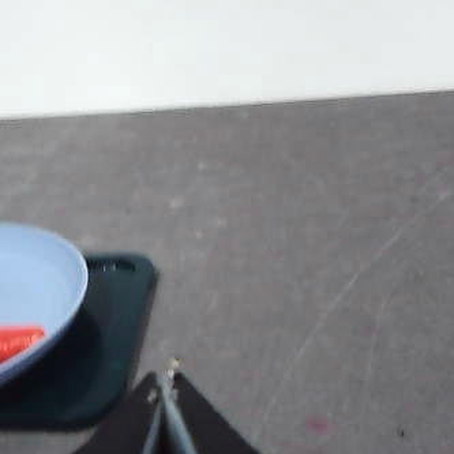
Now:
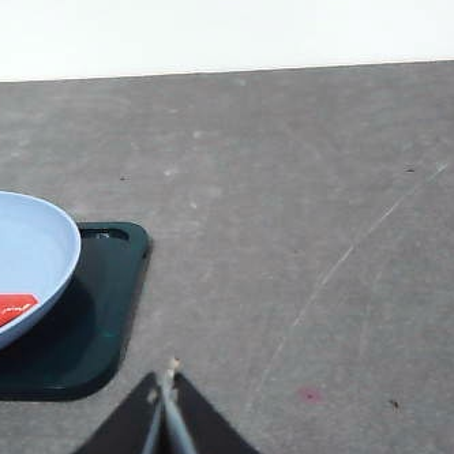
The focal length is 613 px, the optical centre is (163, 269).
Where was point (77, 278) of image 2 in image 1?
[84, 310]
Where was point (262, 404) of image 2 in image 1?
[269, 434]
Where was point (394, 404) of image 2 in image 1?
[401, 433]
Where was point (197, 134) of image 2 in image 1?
[201, 165]
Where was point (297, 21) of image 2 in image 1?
[298, 55]
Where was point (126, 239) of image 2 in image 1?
[132, 270]
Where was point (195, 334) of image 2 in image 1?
[202, 364]
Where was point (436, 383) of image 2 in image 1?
[443, 412]
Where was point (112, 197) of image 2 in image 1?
[118, 228]
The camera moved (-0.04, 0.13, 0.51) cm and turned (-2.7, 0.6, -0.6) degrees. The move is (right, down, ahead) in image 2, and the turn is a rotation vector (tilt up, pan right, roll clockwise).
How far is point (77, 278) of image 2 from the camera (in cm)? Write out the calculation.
Same point in image 1: (84, 310)
Lens distortion: small
With the camera's turn undone = (84, 310) rotated by (2.7, -0.6, 0.6) degrees = (77, 280)
Parallax in y = 280 − 278 = 2 px, too small to triangulate
Depth by eye ≈ 38.0 cm
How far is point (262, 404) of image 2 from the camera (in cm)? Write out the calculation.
Same point in image 1: (269, 434)
Lens distortion: small
With the camera's turn undone = (269, 434) rotated by (2.7, -0.6, 0.6) degrees = (260, 404)
Parallax in x = 260 − 262 = -2 px, too small to triangulate
Depth by eye ≈ 28.7 cm
